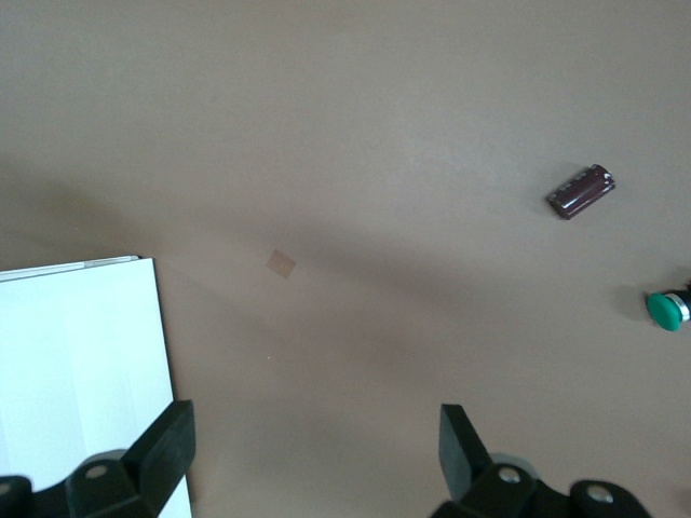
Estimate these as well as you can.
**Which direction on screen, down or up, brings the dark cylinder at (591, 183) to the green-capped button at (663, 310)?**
down

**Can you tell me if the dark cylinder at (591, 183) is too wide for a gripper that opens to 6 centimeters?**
no

